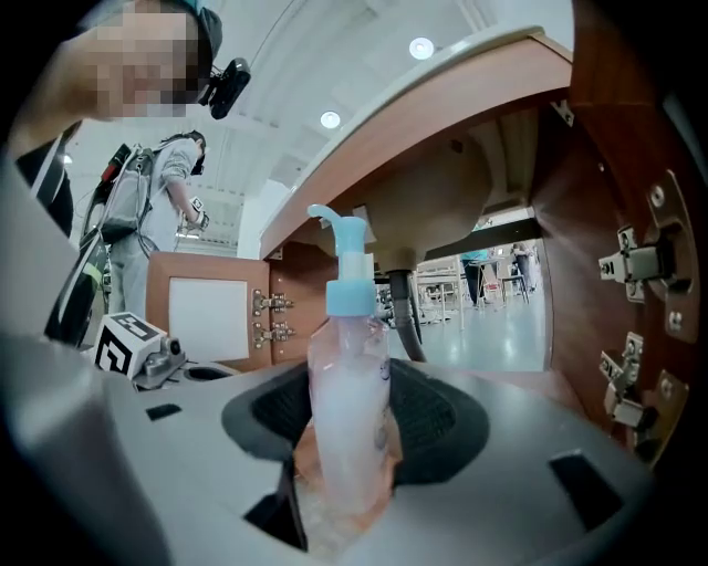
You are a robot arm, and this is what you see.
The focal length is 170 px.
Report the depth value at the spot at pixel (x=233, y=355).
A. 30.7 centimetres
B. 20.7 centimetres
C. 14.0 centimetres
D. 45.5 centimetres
A

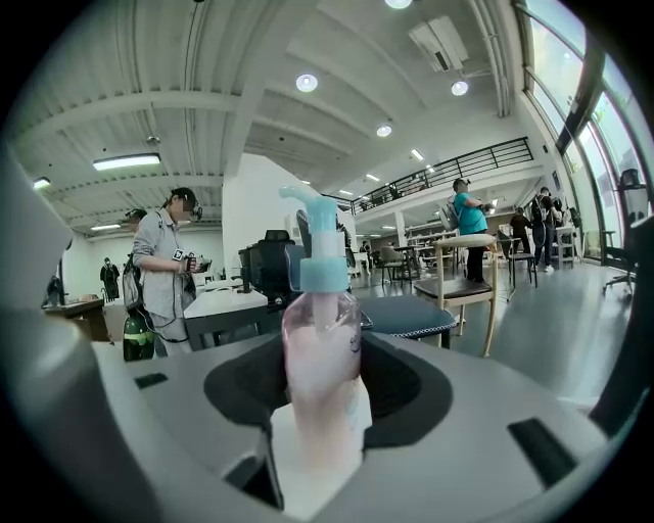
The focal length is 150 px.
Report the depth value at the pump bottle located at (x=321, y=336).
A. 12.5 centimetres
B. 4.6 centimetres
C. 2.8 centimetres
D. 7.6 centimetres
D

